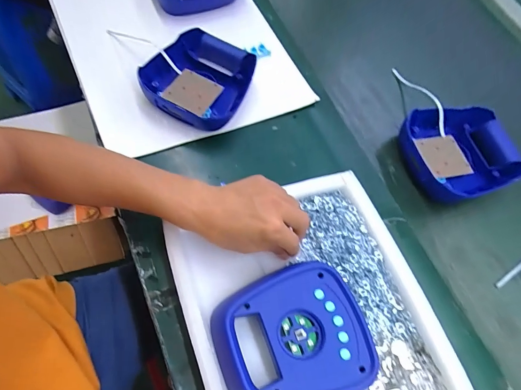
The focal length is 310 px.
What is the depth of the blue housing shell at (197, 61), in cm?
53.9
